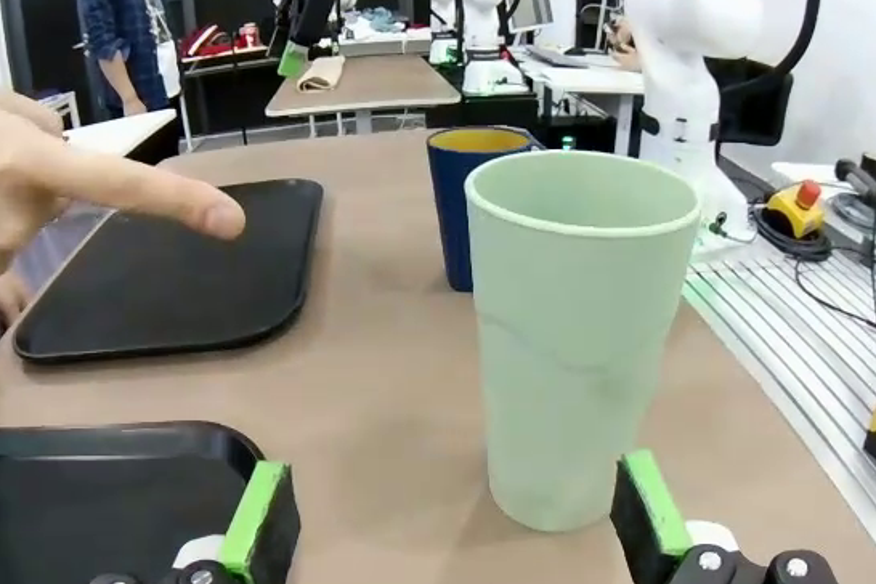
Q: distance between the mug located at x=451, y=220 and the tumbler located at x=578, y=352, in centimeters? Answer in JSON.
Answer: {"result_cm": 24.9}
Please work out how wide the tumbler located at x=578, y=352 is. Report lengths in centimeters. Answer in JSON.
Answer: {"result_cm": 7.2}
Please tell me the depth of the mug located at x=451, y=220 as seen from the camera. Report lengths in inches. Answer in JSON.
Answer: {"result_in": 16.9}
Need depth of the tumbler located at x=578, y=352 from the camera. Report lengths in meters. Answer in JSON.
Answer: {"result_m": 0.198}
